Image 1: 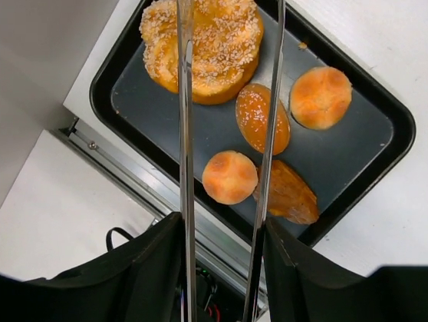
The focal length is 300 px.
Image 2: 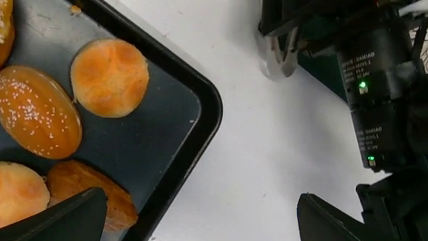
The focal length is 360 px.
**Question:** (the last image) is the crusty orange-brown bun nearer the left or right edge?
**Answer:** Left.

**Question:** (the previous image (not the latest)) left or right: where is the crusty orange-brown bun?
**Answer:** Right.

